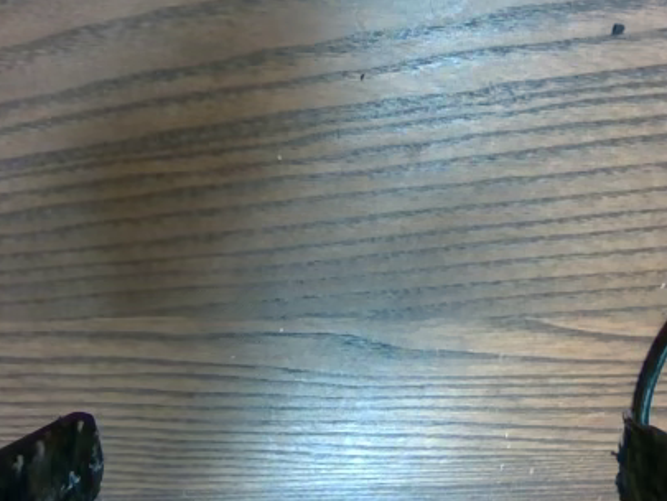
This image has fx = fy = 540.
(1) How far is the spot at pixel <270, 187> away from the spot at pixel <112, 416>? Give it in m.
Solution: Roughly 0.102 m in a straight line.
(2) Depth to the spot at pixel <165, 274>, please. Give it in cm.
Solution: I'd estimate 17.8 cm.
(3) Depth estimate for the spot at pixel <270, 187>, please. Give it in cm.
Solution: 16.9 cm from the camera.
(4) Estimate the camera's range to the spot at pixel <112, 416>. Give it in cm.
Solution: Depth: 19.4 cm.
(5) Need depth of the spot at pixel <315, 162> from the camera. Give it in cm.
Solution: Maybe 16.7 cm.
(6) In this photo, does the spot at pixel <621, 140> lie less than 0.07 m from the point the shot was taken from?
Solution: no
